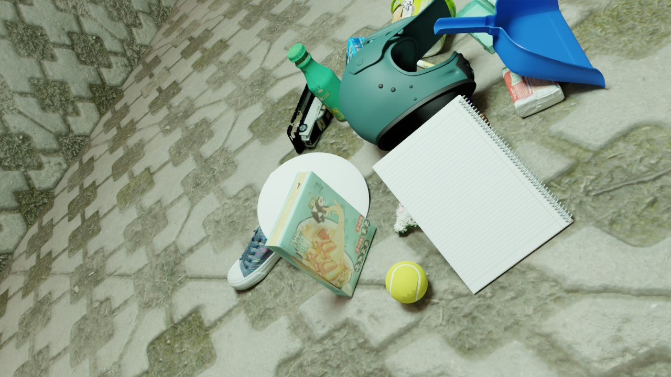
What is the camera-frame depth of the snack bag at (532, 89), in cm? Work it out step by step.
Edge pixels: (504, 68), (524, 117)
Actual size across the line of sight ≈ 9.4 cm
Apparent size = √((524 − 504)² + (117 − 68)²) = 53 px
Focal length ≈ 480 px
Distance = focal length × actual size / apparent size = 480 × 9.4 / 53 = 85.1 cm
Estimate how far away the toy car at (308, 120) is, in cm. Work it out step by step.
Edge pixels: (319, 100), (296, 151)
Actual size across the line of sight ≈ 14.0 cm
Apparent size = √((319 − 296)² + (151 − 100)²) = 56 px
Distance = focal length × actual size / apparent size = 480 × 14.0 / 56 = 120.0 cm
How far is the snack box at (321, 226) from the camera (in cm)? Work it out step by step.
Edge pixels: (282, 204), (365, 261)
Actual size across the line of sight ≈ 17.2 cm
Apparent size = √((365 − 282)² + (261 − 204)²) = 101 px
Distance = focal length × actual size / apparent size = 480 × 17.2 / 101 = 81.7 cm
